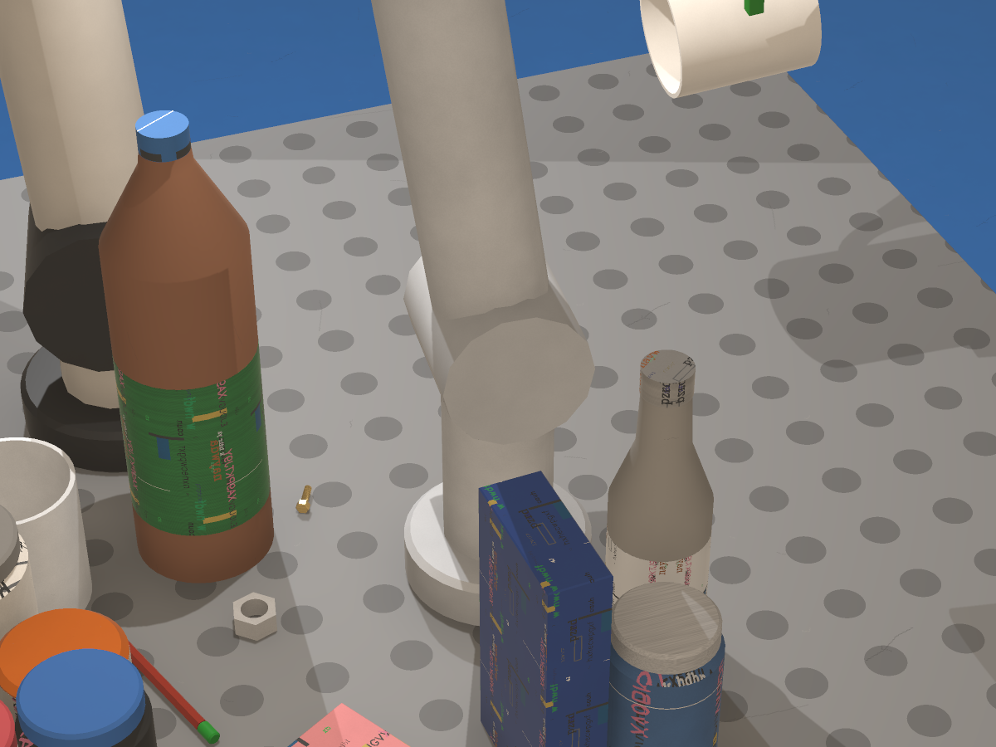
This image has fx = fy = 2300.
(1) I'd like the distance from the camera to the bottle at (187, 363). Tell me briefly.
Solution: I'd estimate 4.4 ft.
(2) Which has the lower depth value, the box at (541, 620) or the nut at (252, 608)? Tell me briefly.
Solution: It's the box.
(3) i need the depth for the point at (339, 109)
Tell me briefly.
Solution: It's roughly 11.4 ft from the lens.
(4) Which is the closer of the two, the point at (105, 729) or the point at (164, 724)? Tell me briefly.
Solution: Going with the point at (105, 729).
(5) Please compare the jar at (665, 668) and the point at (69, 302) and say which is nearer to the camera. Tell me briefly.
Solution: It's the jar at (665, 668).
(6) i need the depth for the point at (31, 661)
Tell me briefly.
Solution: Estimated at 4.1 ft.
